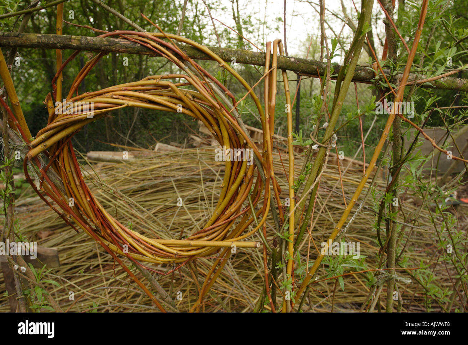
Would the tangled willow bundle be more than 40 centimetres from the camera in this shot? Yes
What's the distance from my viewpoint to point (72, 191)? About 96.9 centimetres
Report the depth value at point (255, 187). About 98.1 centimetres
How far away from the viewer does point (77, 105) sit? About 88.7 centimetres
